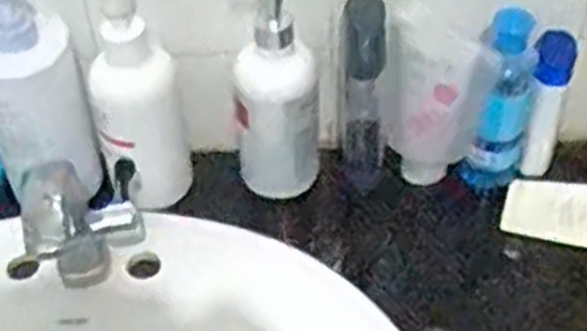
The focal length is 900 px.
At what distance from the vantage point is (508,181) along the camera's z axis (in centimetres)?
77.3

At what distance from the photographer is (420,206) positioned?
0.784m

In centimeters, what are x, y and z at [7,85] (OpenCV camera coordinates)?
(-22.1, -6.2, 68.2)

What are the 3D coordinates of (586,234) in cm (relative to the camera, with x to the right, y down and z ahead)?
(23.3, 5.5, 74.3)

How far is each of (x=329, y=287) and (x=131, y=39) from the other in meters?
0.233

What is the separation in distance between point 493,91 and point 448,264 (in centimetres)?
15.8

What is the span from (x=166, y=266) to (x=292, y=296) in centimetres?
10.6

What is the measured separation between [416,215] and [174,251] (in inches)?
8.47

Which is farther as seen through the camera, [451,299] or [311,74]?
[451,299]

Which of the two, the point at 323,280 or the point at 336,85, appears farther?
the point at 336,85

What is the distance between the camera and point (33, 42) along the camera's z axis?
669 millimetres

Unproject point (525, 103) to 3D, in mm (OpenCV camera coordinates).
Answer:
(179, -48, 720)

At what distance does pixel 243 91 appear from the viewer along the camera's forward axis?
2.364 feet

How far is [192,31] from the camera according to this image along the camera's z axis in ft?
2.296

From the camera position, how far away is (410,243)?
0.785 m

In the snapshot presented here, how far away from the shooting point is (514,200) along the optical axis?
2.506ft

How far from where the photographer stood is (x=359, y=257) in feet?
2.594

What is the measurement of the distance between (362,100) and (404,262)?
14.6 centimetres

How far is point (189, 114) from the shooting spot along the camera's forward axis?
0.741 m

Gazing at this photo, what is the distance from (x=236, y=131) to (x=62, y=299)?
0.656 feet
